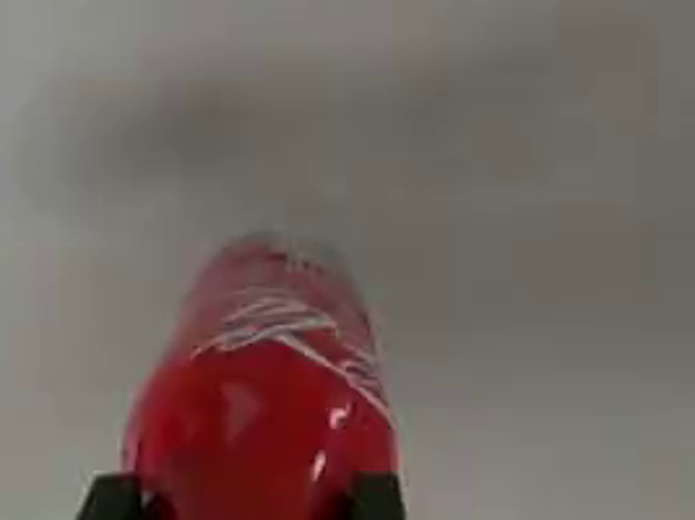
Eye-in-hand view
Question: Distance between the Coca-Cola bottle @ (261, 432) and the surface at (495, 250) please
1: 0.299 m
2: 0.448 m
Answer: 2

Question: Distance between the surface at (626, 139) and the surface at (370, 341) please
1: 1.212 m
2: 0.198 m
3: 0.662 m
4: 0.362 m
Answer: 4

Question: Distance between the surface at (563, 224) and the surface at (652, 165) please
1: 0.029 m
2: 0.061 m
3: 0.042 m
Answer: 2

